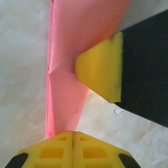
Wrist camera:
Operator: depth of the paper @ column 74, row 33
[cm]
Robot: 9.7
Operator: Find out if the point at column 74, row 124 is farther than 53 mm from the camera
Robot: Yes.
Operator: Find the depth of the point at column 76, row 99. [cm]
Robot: 10.8
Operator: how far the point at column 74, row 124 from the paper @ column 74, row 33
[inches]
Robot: 2.6
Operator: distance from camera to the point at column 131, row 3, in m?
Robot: 0.129
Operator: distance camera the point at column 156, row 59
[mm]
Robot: 63
